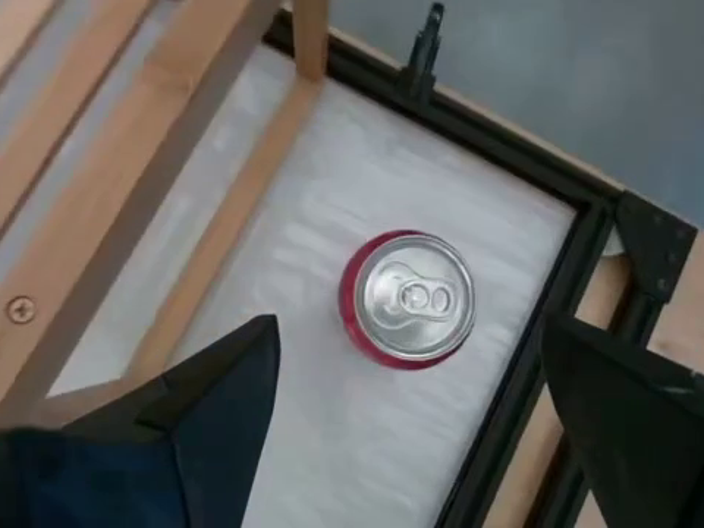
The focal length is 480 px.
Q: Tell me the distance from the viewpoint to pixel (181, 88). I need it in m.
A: Around 0.139 m.
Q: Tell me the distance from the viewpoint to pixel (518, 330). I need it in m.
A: Around 0.322 m.
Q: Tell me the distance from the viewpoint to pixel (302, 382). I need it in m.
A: Around 0.309 m.
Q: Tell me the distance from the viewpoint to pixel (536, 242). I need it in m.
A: Around 0.331 m.
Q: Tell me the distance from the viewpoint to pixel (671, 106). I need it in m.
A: Around 1.014 m.
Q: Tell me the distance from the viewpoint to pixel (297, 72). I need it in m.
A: Around 0.333 m.
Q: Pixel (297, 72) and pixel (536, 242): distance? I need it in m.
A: Around 0.206 m.
